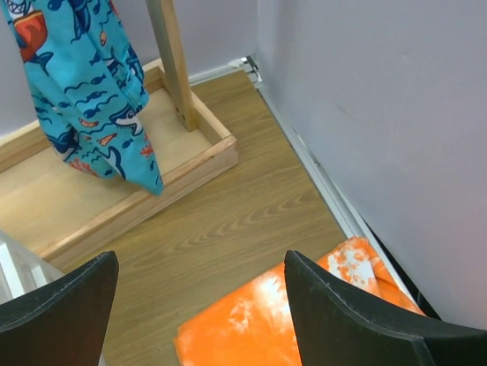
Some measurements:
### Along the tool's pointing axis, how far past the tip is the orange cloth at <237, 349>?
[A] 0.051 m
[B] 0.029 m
A

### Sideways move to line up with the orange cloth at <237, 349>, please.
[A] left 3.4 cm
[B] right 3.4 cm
B

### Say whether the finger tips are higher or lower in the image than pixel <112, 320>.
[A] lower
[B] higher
B

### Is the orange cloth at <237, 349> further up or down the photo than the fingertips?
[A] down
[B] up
A

